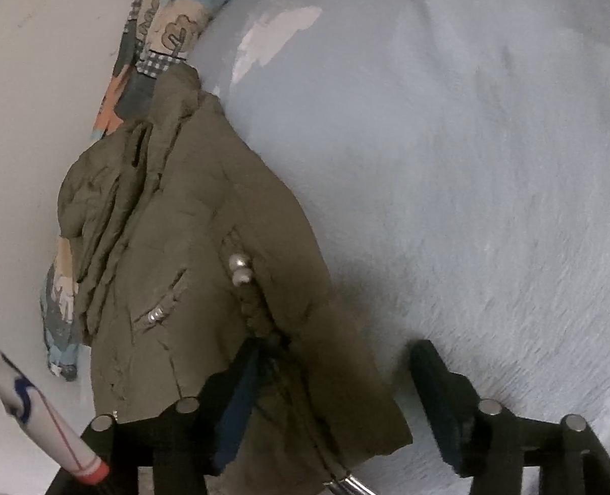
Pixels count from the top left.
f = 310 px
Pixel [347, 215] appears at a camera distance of 0.155 m.
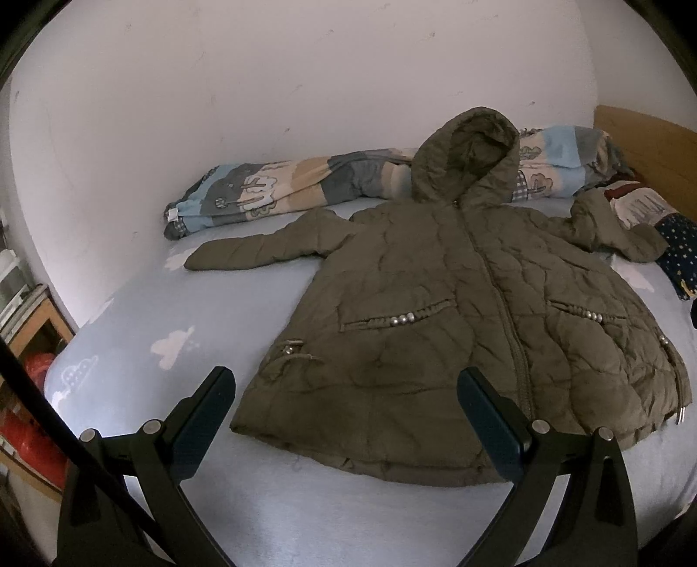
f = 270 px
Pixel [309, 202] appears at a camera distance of 0.767 m.
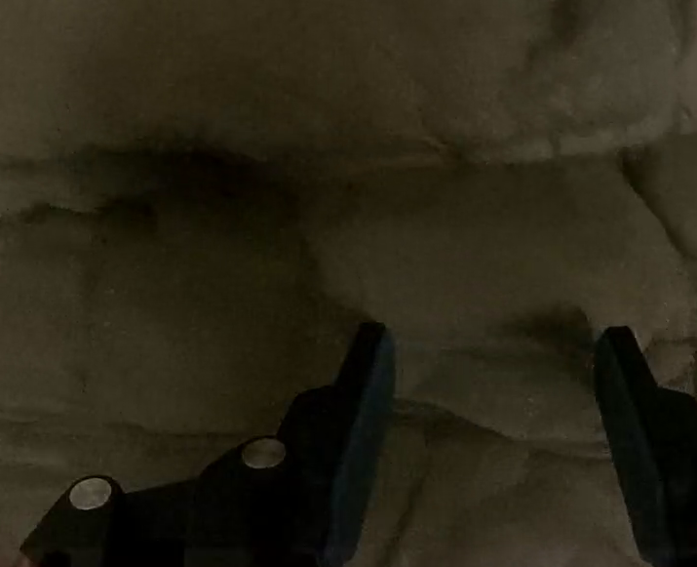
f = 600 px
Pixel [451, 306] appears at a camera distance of 0.138 m.
